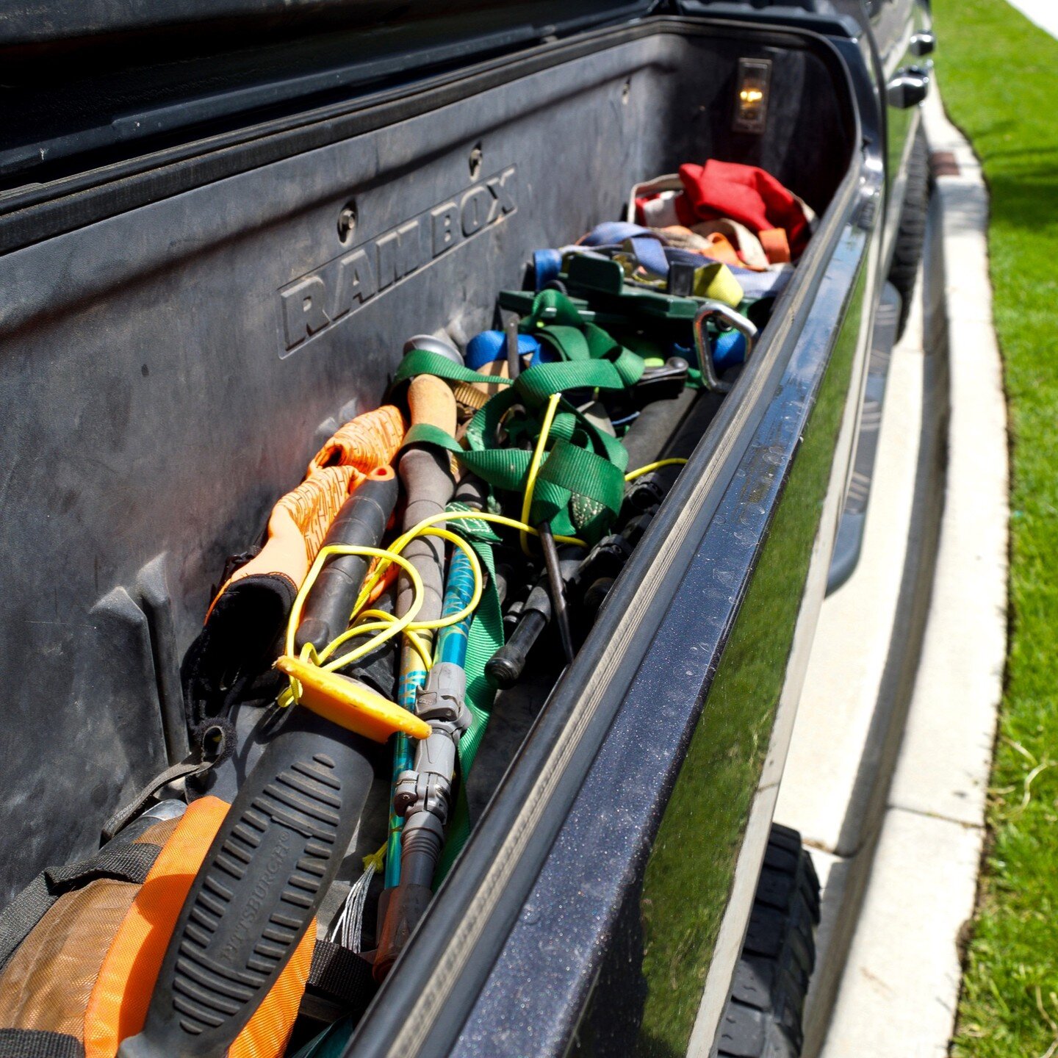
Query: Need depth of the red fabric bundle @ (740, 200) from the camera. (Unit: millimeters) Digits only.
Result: 2244
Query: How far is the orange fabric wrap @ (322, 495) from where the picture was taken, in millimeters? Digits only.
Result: 1480
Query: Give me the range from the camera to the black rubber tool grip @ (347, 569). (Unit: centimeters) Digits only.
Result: 139.4
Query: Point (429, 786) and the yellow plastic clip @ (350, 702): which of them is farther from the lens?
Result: point (429, 786)
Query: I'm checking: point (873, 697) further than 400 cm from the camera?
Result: no
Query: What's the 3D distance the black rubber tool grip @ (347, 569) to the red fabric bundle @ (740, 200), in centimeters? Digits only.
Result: 107.9
